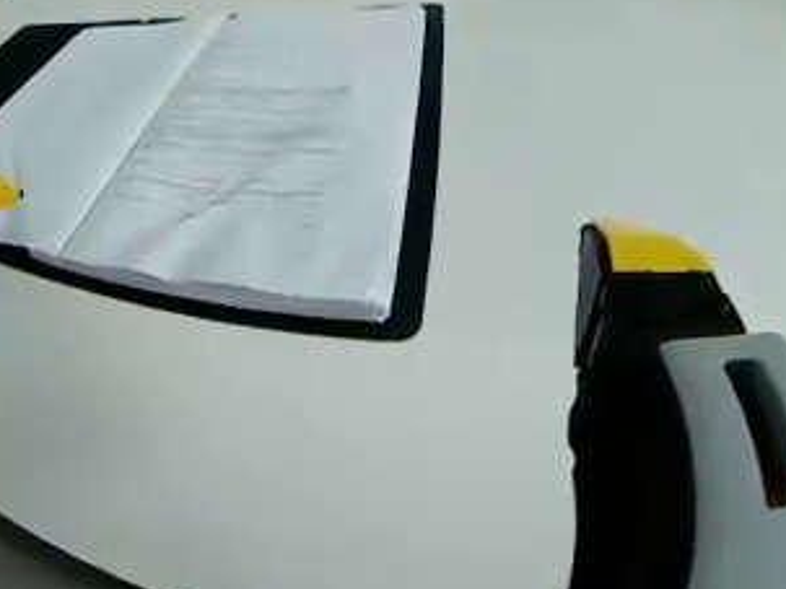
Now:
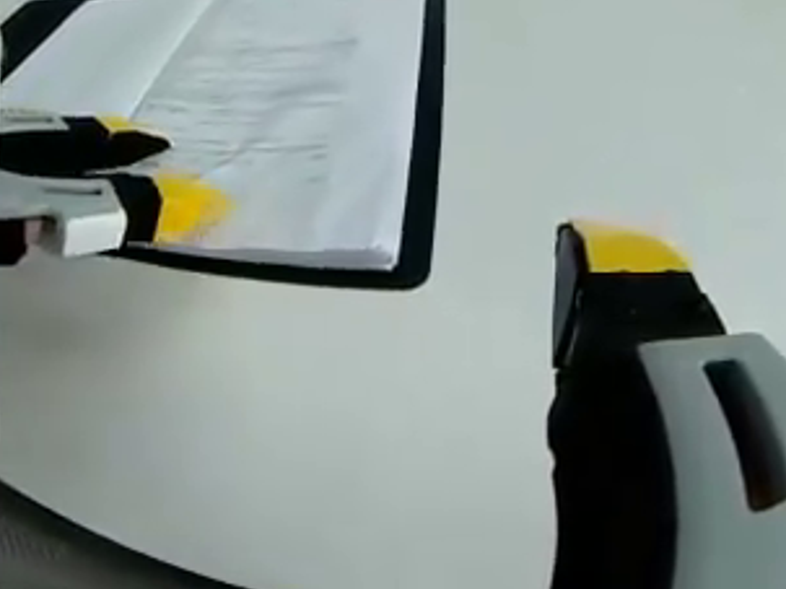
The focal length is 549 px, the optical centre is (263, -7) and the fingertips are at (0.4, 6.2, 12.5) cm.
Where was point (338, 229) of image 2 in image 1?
[332, 279]
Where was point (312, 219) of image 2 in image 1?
[306, 266]
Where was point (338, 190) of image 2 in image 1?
[332, 239]
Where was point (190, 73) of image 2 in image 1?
[186, 111]
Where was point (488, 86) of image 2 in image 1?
[484, 136]
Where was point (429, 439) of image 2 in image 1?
[420, 482]
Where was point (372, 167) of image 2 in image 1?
[366, 217]
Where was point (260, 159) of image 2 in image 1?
[254, 201]
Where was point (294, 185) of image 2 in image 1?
[288, 231]
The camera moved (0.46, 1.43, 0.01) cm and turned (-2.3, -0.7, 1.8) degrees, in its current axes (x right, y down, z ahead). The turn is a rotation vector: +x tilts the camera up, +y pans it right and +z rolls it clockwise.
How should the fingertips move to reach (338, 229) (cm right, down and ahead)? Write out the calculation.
Match in image 1: (332, 279)
Lens distortion: too large to triangulate
Depth ≈ 23.1 cm
Right of the camera ≈ 3.4 cm
Down from the camera ≈ 10.7 cm
From the fingertips = (right, down, depth) − fingertips = (3.4, 10.7, 23.1) − (0.4, 6.2, 12.5) = (3.0, 4.5, 10.6) cm
Between the fingers? no
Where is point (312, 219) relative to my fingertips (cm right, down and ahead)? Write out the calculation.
Match in image 1: (306, 266)
Lens distortion: too large to triangulate
Depth ≈ 24.0 cm
Right of the camera ≈ 2.3 cm
Down from the camera ≈ 10.5 cm
From the fingertips = (right, down, depth) − fingertips = (2.3, 10.5, 24.0) − (0.4, 6.2, 12.5) = (1.9, 4.3, 11.5) cm
Between the fingers? no
